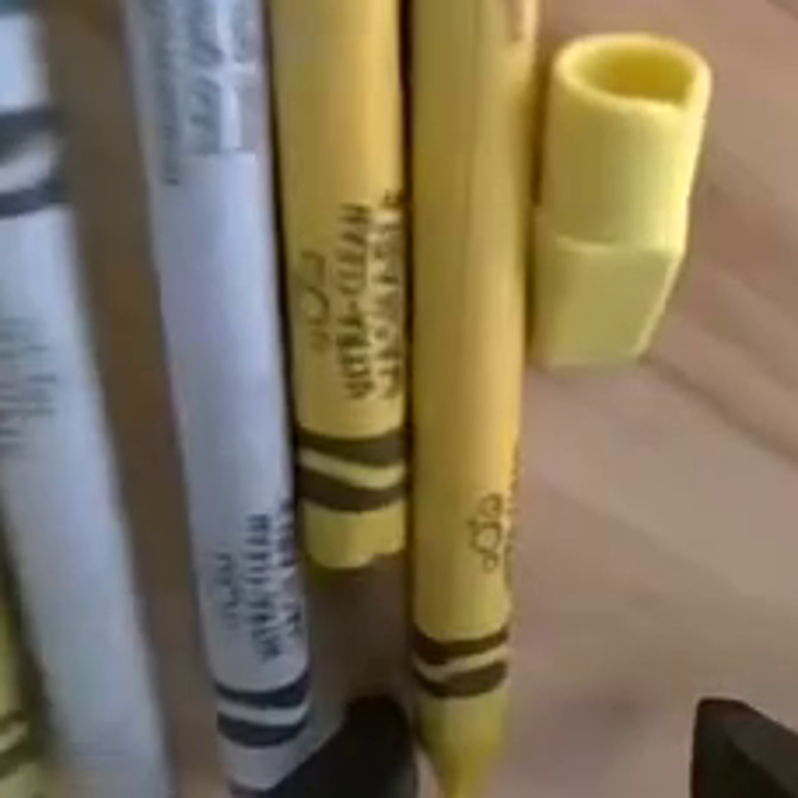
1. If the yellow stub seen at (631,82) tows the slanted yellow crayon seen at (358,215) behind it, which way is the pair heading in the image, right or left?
right
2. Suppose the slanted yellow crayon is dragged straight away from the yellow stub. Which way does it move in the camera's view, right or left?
left
